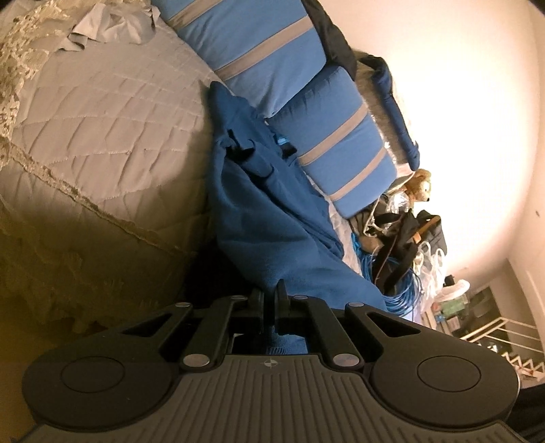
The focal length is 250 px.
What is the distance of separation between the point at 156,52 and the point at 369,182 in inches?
33.80

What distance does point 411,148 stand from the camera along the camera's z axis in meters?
0.95

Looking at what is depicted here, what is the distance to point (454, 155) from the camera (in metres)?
1.26

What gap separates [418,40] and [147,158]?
1252 mm

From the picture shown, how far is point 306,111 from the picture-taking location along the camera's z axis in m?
0.70

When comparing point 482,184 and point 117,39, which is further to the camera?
point 482,184

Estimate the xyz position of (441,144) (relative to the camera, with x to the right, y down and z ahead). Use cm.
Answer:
(102.0, -49.5, 120.1)

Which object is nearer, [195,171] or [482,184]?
[195,171]

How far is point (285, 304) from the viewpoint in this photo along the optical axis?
0.10m

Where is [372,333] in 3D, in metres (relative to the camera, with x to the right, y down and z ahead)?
(0.032, 0.034, 0.071)

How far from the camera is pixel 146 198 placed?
0.742 feet

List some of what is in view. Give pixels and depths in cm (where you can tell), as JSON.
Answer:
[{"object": "striped pillows", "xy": [327, 136], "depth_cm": 77.0}, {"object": "quilted bedspread", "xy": [102, 112], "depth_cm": 19.8}, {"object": "blue shirt", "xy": [273, 211]}]

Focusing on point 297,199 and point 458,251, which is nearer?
point 297,199

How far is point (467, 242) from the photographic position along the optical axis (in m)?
2.10

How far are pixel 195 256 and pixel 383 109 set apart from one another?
94.3cm

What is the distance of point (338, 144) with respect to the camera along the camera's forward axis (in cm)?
79.9

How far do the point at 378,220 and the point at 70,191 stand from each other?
3.543ft

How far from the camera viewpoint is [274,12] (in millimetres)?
467
